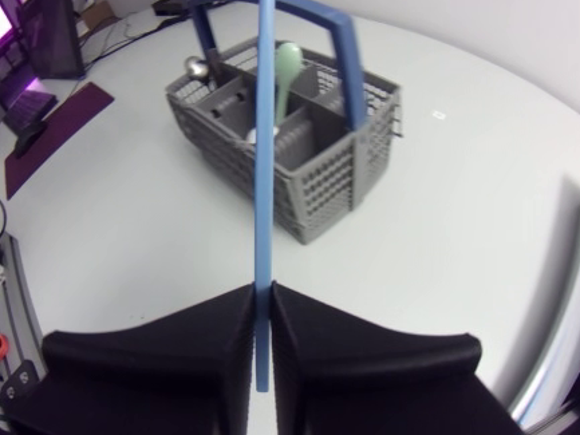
**Could you check if the spot at pixel (284,161) is closer to the camera than 10 centimeters? Return JSON.**
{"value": false}

**What is the depth separation between the spot at pixel (268,32) and the spot at pixel (173,138), the farther of the two in centimeters? Return JSON.**
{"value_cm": 35.3}

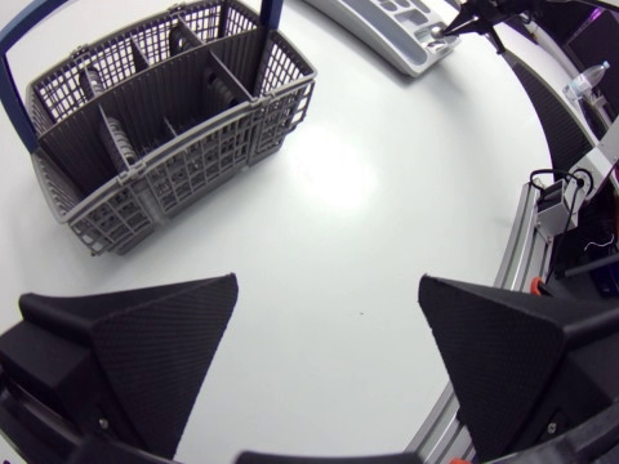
**Could you check if the spot at pixel (170,266) is closer to the camera than 46 centimeters? Return JSON.**
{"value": true}

**What is the depth separation between the spot at pixel (281,165) and the spot at pixel (525,208), the farther of the two in centimeters? Return JSON.**
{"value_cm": 8.3}

